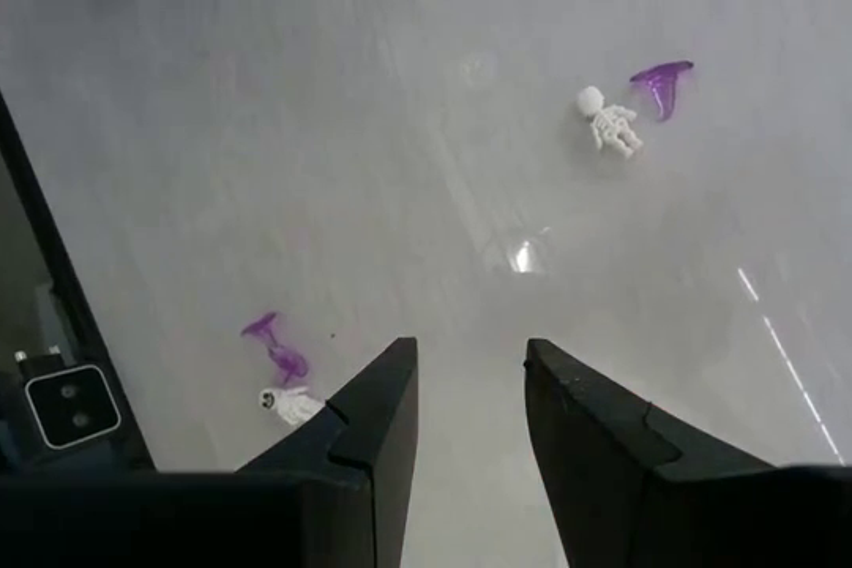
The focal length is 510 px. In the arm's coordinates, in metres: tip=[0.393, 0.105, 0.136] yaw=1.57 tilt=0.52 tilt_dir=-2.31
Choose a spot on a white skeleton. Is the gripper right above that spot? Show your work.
White skeleton: at (611, 117)
Spot straight below the gripper: (573, 316)
Gap right in the image: about 0.016 m
Gap up in the image: about 0.086 m
Image right, in the arm's axes = (cos(yaw), sin(yaw)) = (cos(1.57), sin(1.57)) = (0.001, 1.000)
Image up, in the arm's axes = (-sin(yaw), cos(yaw)) = (-1.000, 0.001)
Move = gap right * image right + gap up * image up = 0.016 * (0.001, 1.000) + 0.086 * (-1.000, 0.001) = (-0.086, 0.016) m
Target = tip + move = (0.393, 0.105) + (-0.086, 0.016) = (0.307, 0.121) m
Length of the move = sqrt((-0.086)^2 + 0.016^2) = 0.087 m
Lined up (within 0.02 m)? 0.087 >= 0.02, so no
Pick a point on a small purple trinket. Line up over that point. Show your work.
Small purple trinket: at (284, 355)
Spot straight below the gripper: (573, 316)
Gap right in the image: about -0.151 m
Gap up in the image: about -0.026 m
Image right, in the arm's axes = (cos(yaw), sin(yaw)) = (cos(1.57), sin(1.57)) = (0.001, 1.000)
Image up, in the arm's axes = (-sin(yaw), cos(yaw)) = (-1.000, 0.001)
Move = gap right * image right + gap up * image up = -0.151 * (0.001, 1.000) + (-0.026) * (-1.000, 0.001) = (0.026, -0.151) m
Target = tip + move = (0.393, 0.105) + (0.026, -0.151) = (0.419, -0.046) m
Length of the move = sqrt(0.026^2 + (-0.151)^2) = 0.153 m
Already lined up (within 0.02 m)? 0.153 >= 0.02, so no
